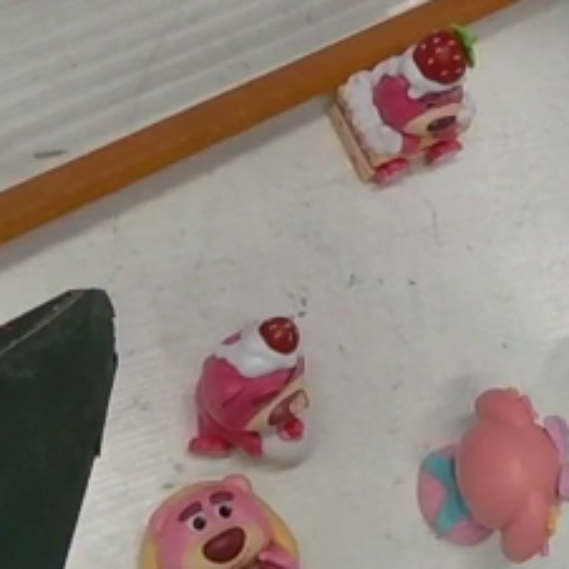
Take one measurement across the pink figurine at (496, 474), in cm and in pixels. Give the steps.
Actual size ≈ 4.3 cm
Edge pixels: (449, 446), (557, 511)
Apparent size = √((557 - 449)² + (511 - 446)²) = 126 px
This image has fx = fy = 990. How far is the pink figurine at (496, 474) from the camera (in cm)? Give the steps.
Distance = focal length × actual size / apparent size = 990 × 4.3 / 126 = 33.8 cm
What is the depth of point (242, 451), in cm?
36.1
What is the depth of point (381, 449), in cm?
37.9
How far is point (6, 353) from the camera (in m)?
0.11
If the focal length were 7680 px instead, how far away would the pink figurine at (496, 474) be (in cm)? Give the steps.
Distance = focal length × actual size / apparent size = 7680 × 4.3 / 126 = 262.1 cm
